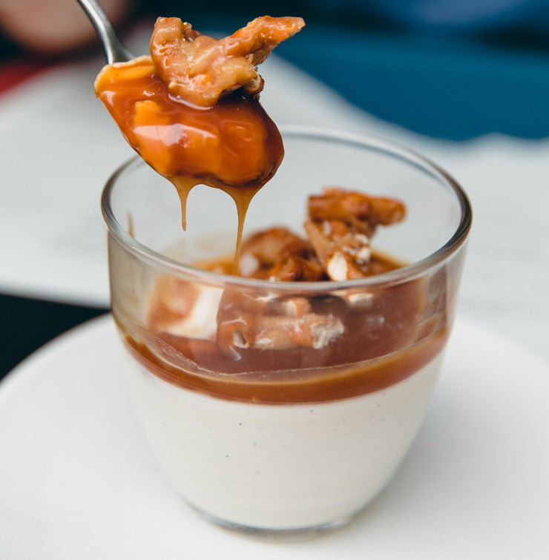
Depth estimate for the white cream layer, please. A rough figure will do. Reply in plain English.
The depth of the white cream layer is 0.23 m.
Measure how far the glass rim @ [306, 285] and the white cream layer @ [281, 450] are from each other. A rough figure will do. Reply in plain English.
A straight line from the glass rim @ [306, 285] to the white cream layer @ [281, 450] would be 0.04 m long.
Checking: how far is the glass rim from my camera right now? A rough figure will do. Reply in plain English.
From the lens, the glass rim is about 0.21 m away.
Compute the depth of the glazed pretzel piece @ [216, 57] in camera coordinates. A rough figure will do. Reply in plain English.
The glazed pretzel piece @ [216, 57] sits 0.22 m from the camera.
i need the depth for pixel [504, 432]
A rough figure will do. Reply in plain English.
From the lens, pixel [504, 432] is about 0.29 m away.
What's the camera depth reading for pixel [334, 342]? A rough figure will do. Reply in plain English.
Pixel [334, 342] appears at a camera distance of 0.22 m.
